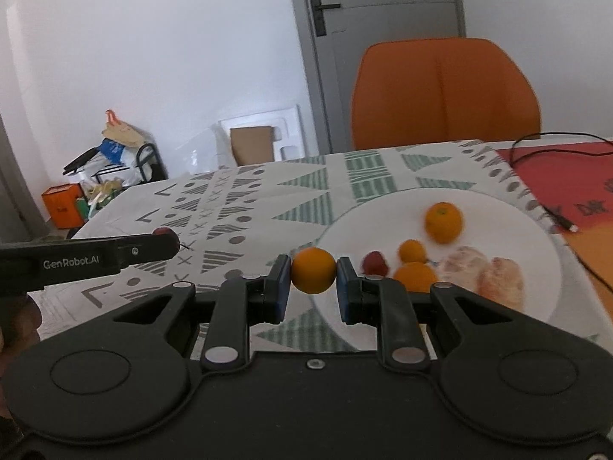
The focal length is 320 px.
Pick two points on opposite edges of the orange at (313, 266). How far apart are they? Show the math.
Actual size ≈ 2.0 cm
Opposite edges: (310, 294), (316, 247)
Apparent size = √((316 - 310)² + (294 - 247)²) = 47 px
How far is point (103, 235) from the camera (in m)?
0.412
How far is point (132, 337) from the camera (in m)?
0.056
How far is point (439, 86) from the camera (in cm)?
70.5
